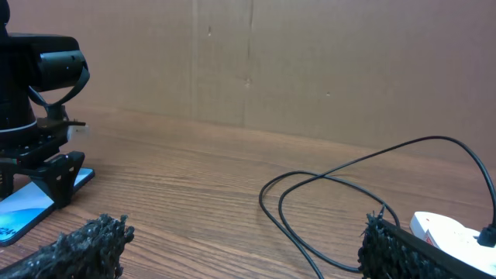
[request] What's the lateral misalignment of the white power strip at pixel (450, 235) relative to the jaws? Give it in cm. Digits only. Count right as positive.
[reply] 22.5
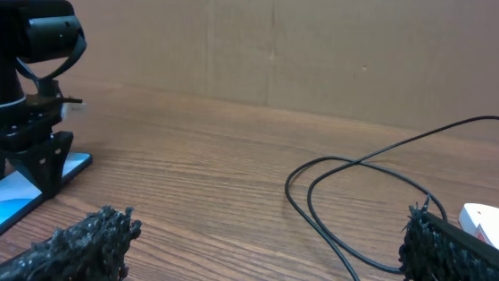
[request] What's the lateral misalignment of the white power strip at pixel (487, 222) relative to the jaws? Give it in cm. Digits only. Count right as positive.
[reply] 23.4
